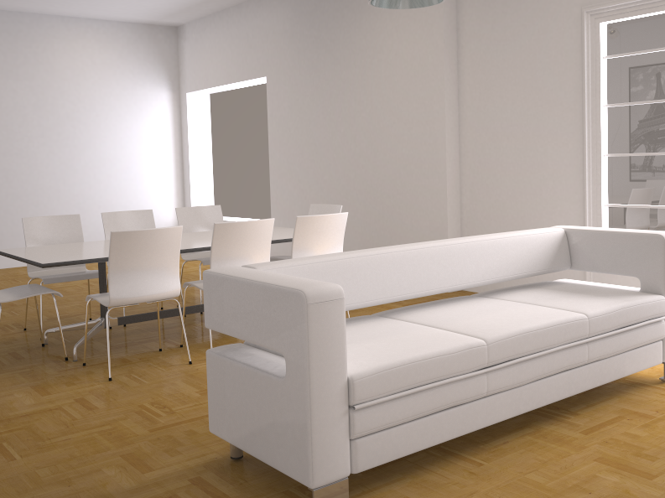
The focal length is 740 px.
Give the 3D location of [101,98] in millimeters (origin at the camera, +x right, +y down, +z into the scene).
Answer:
(-3384, -2211, 10891)

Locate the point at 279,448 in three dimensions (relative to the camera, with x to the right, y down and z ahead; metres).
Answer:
(-0.20, 0.76, 2.88)

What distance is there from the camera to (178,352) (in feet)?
17.5

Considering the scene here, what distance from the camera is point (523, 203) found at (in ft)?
22.0

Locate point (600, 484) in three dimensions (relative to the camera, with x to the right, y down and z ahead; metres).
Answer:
(1.06, 0.93, 2.97)

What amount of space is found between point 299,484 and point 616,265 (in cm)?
237

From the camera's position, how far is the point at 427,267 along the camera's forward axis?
3.87m

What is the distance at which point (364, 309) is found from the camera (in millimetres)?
6605

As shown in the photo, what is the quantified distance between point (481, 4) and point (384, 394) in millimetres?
5012

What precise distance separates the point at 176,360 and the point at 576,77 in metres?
3.92

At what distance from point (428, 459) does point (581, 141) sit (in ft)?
12.4

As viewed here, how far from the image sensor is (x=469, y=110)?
710 centimetres

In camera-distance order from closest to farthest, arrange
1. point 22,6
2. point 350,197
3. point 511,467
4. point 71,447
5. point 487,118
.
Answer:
point 511,467, point 71,447, point 487,118, point 350,197, point 22,6

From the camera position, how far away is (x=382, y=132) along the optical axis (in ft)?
25.8

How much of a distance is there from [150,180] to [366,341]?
8837 millimetres

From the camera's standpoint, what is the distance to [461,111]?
718cm

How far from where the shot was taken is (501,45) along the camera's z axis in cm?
671

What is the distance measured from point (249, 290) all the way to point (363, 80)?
5.49 meters

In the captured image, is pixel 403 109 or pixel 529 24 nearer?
pixel 529 24

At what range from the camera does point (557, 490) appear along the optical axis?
9.65 ft

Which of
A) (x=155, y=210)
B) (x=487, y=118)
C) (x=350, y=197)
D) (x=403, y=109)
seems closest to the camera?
(x=487, y=118)

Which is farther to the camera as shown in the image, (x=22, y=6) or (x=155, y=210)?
(x=155, y=210)

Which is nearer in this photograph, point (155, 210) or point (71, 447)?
point (71, 447)
